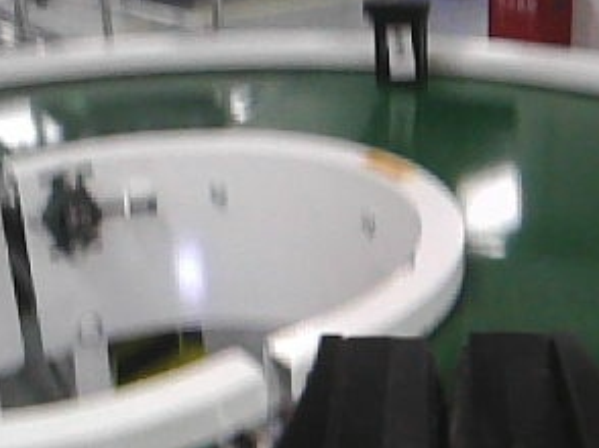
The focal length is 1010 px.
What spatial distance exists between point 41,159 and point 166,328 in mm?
243

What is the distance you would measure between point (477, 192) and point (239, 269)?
0.980 ft

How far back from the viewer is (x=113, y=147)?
46.27 inches

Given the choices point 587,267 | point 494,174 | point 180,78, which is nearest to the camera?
point 587,267

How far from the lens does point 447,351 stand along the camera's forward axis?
2.559 feet

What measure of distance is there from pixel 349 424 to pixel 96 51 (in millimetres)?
1668

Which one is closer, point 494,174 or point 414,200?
point 414,200

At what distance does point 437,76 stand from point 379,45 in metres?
0.112

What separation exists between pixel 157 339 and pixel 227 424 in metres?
0.565

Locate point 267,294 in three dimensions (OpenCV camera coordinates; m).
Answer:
(-0.034, 0.081, 1.189)

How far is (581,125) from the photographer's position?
1.283 meters

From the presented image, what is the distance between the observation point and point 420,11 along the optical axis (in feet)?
4.844

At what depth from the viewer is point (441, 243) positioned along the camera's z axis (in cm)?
86.4

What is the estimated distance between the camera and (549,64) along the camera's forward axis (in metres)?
1.500

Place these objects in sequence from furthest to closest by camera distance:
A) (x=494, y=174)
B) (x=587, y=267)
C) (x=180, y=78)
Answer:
1. (x=180, y=78)
2. (x=494, y=174)
3. (x=587, y=267)

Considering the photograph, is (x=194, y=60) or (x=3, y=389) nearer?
(x=3, y=389)

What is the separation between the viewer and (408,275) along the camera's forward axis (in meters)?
0.811

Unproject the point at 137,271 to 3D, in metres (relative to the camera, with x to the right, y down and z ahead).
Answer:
(-0.181, 0.054, 1.204)

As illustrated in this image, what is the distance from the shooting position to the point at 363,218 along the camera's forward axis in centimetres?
107.8

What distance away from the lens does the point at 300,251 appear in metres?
1.155

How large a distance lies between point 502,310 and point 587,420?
0.742 m

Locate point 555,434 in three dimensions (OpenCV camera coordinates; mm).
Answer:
(26, 21, 101)
